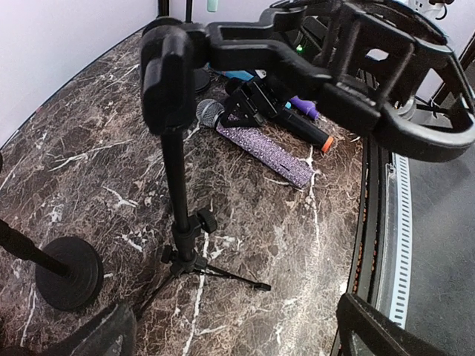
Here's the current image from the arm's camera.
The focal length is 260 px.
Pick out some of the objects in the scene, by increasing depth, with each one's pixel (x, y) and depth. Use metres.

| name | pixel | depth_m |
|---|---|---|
| black round base stand | [82, 284] | 0.276 |
| black microphone | [300, 127] | 0.468 |
| black round base stand | [202, 78] | 0.534 |

